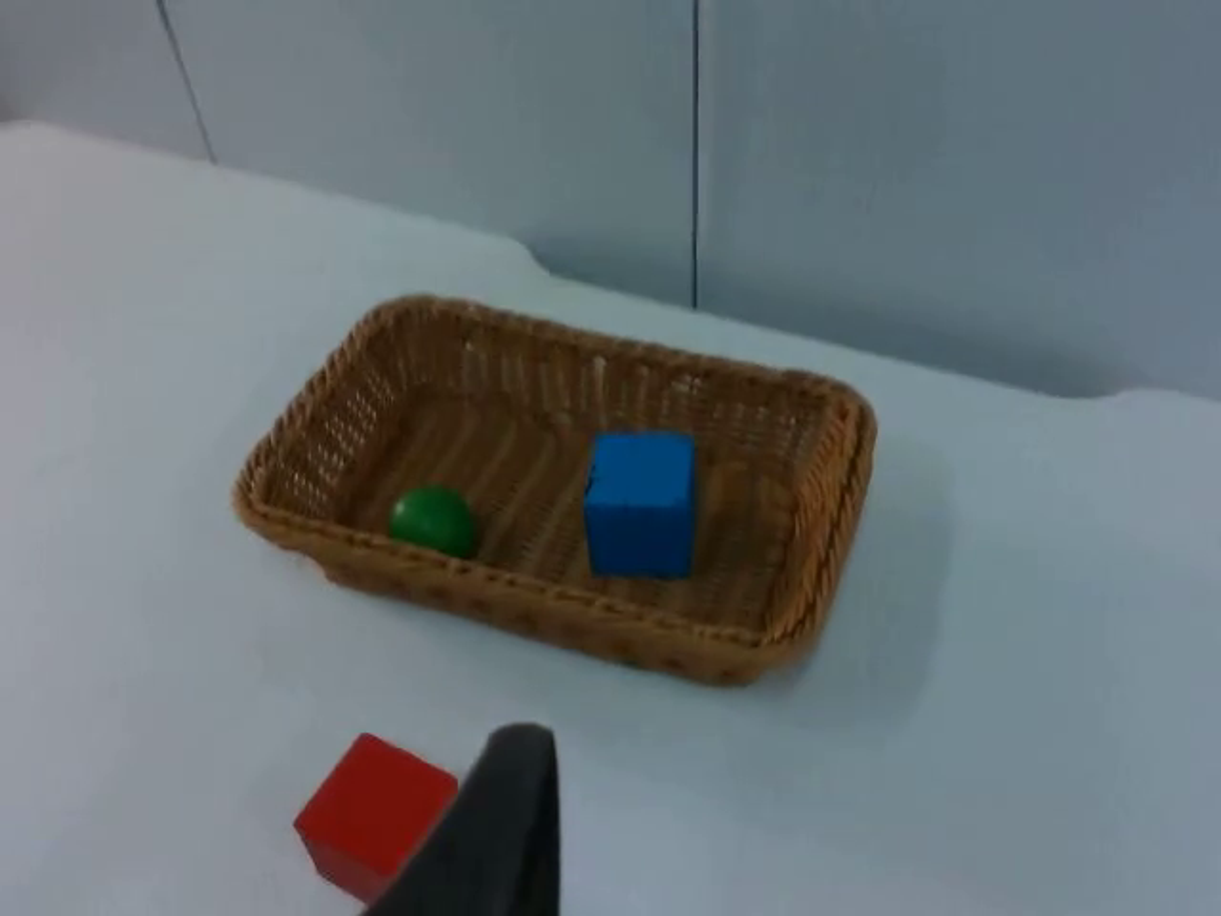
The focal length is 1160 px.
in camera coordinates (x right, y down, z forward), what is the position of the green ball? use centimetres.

(-8.4, 1.4, 55.9)

